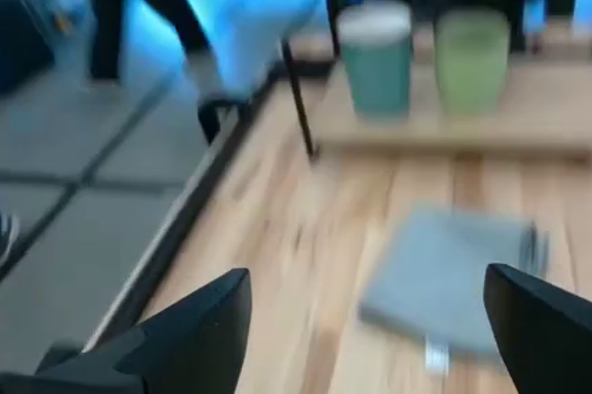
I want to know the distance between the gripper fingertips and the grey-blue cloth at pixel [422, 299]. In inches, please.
13.8in.

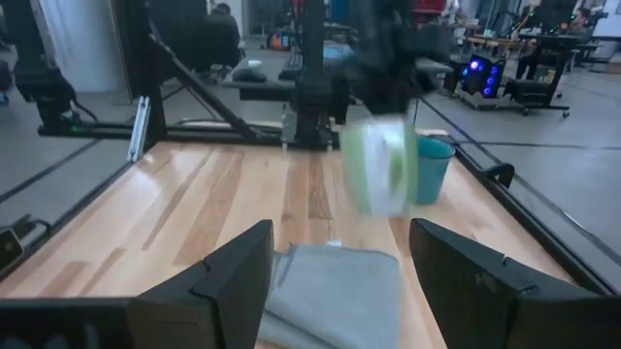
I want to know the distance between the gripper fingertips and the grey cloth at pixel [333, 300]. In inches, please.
10.7in.

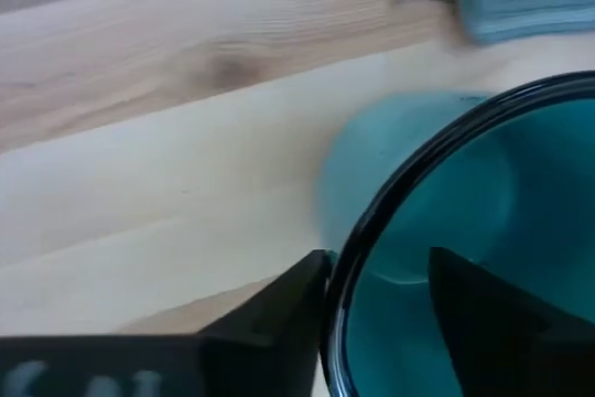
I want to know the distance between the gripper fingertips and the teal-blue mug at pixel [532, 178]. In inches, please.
3.5in.

